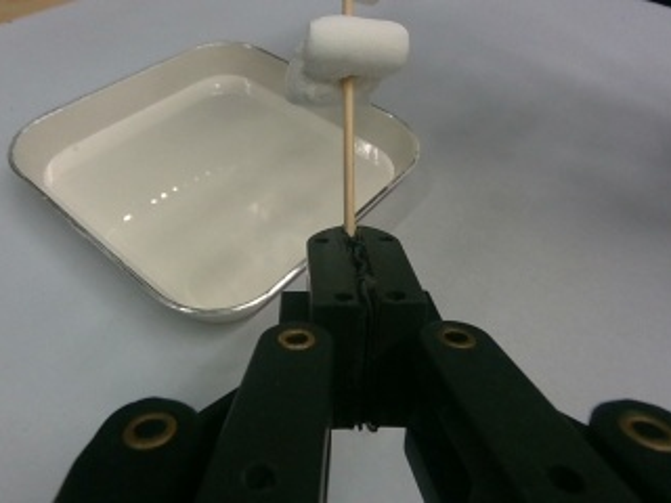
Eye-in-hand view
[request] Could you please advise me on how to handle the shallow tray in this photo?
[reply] Keep the tray level and hold it by its rim with both hands.
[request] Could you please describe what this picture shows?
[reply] A black gripper holds a thin wooden skewer with white marshmallow-like pieces on it, next to a shallow off-white tray with a metallic rim on a pale surface.
[request] What's the distance to the white marshmallow at (355,49) from the camera position, in inches?
[reply] 4.4 inches
[request] For the spot at (516,47) and the spot at (5,443), whose distance to the camera is larger?
[reply] The spot at (516,47)
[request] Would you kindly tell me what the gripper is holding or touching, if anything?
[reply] The gripper is holding a thin wooden skewer with white marshmallow-like pieces on it.
[request] I want to know how far the spot at (97,193) is from the camera. (Unit: inches)
[reply] 7.9 inches
[request] i need the depth for the spot at (254,384)
(Unit: inches)
[reply] 2.4 inches
